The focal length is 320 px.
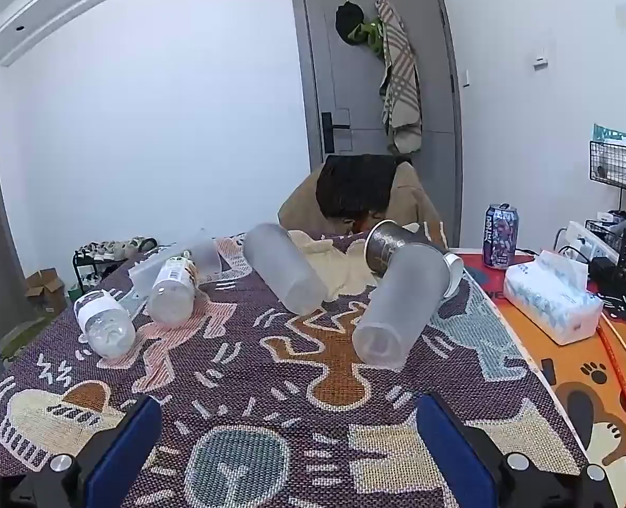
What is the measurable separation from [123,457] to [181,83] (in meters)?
2.052

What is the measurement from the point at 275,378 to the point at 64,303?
106.63 inches

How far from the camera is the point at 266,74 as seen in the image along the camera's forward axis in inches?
64.30

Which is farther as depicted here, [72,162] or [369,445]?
[72,162]

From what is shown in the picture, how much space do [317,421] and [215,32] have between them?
2046 mm

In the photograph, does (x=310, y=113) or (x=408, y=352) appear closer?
(x=408, y=352)

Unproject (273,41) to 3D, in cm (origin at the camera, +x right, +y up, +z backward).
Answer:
(-19.2, 124.4, -156.0)

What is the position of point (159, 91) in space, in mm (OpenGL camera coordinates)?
(-904, 1047, -1648)

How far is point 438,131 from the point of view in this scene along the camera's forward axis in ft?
5.558

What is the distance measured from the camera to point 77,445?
19.6 centimetres

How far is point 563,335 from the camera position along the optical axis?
0.301 m

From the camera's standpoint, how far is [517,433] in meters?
0.196

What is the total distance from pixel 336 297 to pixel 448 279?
15.9cm

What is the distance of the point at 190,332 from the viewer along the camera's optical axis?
1.262ft

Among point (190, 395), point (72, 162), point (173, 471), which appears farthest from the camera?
point (72, 162)

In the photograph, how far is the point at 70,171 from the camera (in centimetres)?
179.1

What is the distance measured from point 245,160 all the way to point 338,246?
4.527 feet

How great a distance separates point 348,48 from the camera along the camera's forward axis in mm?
1561

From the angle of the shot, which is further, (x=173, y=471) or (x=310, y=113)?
(x=310, y=113)

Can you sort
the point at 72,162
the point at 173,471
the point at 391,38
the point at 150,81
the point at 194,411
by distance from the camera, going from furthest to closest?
the point at 72,162, the point at 150,81, the point at 391,38, the point at 194,411, the point at 173,471

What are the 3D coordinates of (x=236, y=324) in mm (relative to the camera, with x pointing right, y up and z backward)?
(-98, -90, -399)

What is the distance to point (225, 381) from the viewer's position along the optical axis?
0.292 metres

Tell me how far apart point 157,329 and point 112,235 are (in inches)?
77.96
